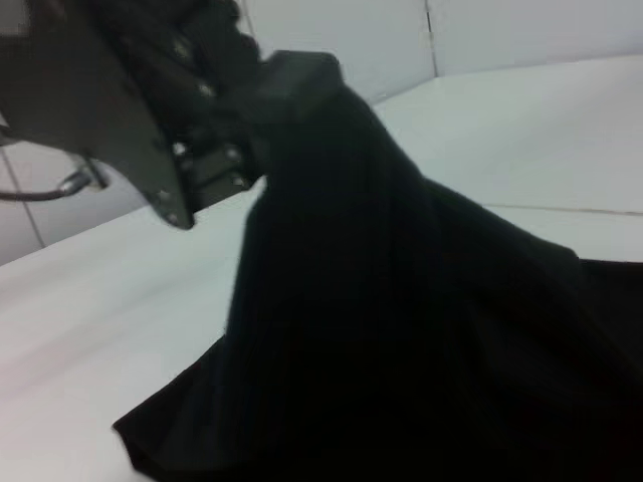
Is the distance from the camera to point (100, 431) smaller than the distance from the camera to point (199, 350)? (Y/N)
Y.
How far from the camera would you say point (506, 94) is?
92.6 centimeters.
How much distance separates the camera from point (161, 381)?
38.0 centimeters.
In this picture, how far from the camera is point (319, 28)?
101.7 centimeters.
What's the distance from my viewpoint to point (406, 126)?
89.9 centimeters.
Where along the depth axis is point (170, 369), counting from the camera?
39.1 centimeters.
